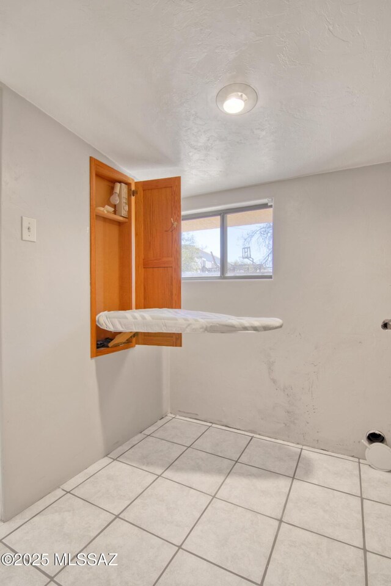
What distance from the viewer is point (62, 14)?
106cm

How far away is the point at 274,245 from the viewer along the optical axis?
256cm

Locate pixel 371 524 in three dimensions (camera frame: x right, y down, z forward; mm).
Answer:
(952, 1253, 1545)

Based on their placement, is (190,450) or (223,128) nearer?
(223,128)

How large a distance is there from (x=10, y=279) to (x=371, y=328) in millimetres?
2487

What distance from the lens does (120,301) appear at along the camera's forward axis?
248 centimetres

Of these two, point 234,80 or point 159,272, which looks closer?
point 234,80

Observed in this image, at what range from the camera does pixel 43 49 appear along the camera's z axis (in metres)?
1.22

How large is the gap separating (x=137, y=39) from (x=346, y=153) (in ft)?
5.21

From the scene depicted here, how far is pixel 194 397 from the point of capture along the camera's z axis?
2.91m

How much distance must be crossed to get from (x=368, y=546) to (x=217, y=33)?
95.1 inches

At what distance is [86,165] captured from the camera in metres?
2.01

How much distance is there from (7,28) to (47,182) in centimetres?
73

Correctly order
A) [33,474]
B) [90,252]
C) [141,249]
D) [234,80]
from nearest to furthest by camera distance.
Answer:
[234,80], [33,474], [90,252], [141,249]

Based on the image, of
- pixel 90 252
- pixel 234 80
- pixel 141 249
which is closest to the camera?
pixel 234 80

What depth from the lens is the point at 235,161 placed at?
2.23m

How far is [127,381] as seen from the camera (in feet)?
8.02

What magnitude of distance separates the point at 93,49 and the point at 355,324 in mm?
2386

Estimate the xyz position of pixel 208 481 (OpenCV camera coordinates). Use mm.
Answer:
(87, 1249, 1889)

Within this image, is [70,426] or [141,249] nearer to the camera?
[70,426]

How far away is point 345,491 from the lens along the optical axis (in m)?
1.82

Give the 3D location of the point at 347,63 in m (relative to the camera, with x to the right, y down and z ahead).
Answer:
(0.67, -1.01, 1.26)

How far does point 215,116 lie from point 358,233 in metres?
1.42
